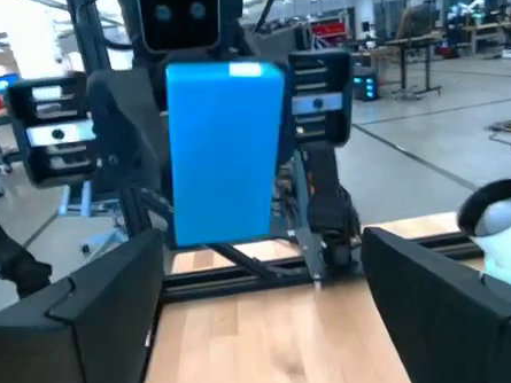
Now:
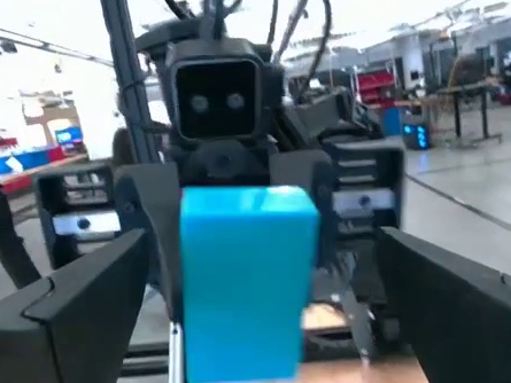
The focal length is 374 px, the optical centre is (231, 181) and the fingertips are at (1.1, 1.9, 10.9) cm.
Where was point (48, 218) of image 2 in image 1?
[22, 130]
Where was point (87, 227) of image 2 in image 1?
[61, 137]
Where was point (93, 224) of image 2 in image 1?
[67, 134]
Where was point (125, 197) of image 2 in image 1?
[100, 101]
